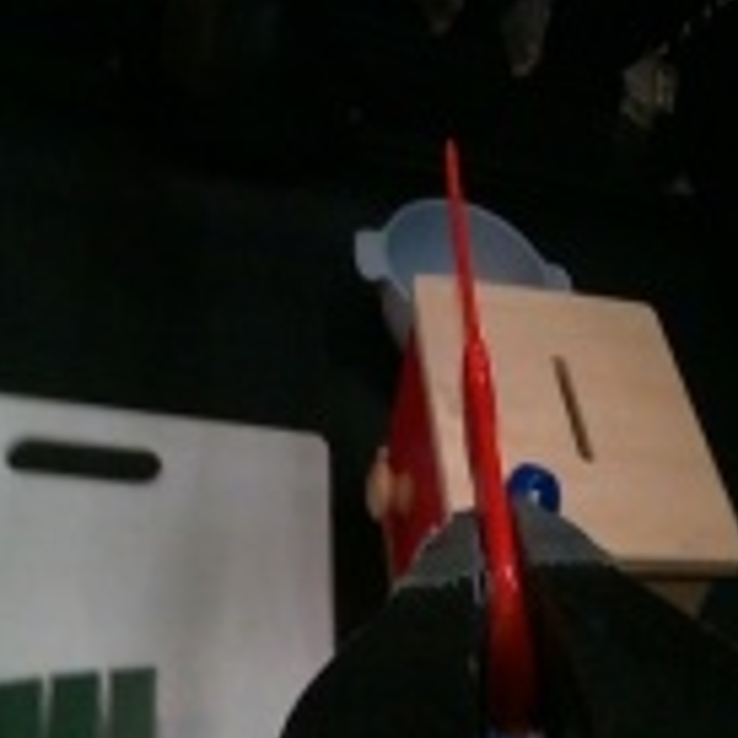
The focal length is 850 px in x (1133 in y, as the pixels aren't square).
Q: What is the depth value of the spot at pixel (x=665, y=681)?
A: Roughly 8.2 cm.
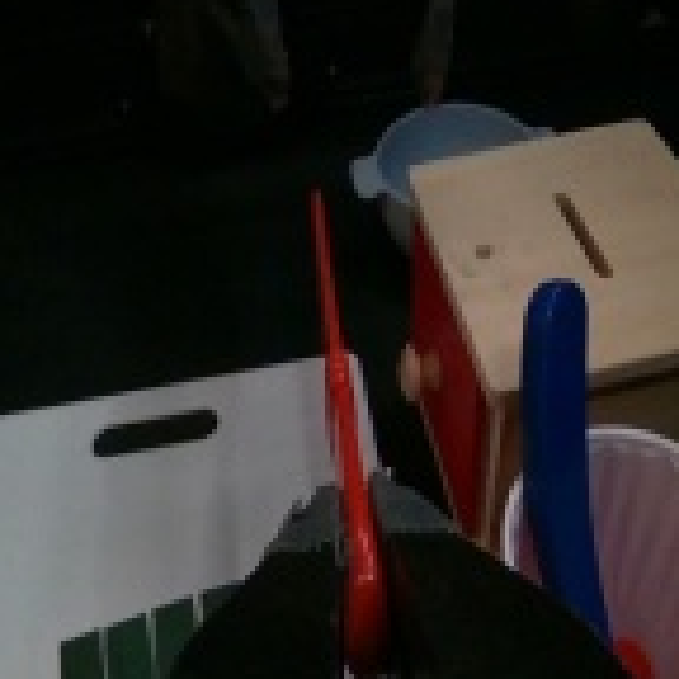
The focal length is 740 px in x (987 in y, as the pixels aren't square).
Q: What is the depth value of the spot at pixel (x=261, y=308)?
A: Roughly 55.3 cm.
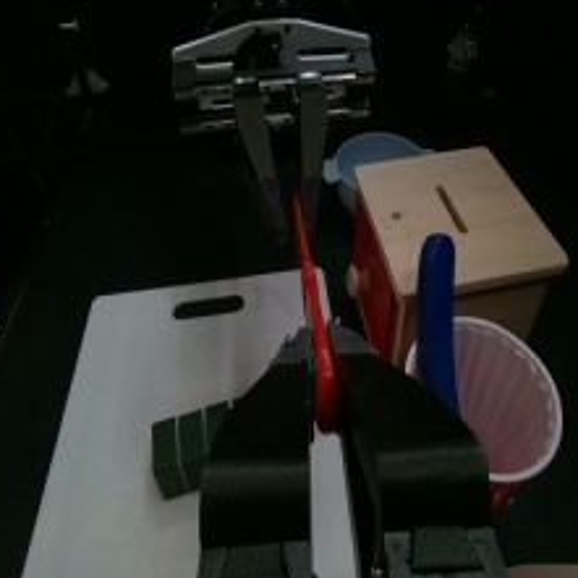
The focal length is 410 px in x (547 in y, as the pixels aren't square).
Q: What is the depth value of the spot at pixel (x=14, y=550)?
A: Roughly 33.5 cm.
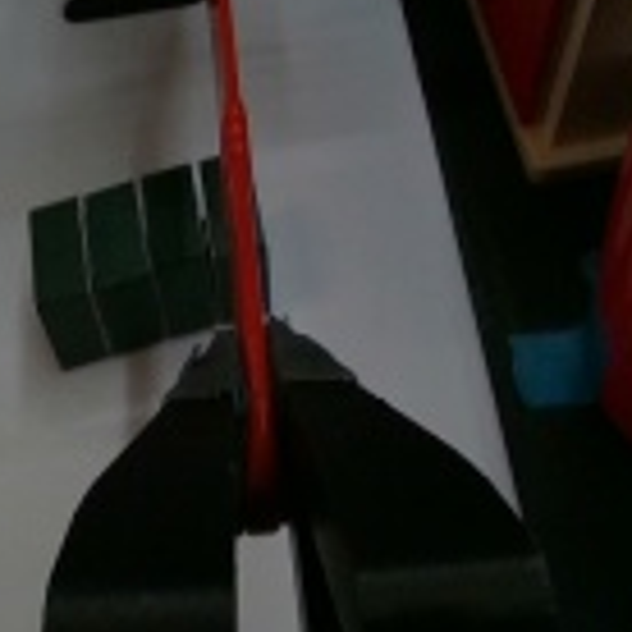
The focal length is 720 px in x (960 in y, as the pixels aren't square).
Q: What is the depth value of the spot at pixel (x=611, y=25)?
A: Roughly 28.5 cm.
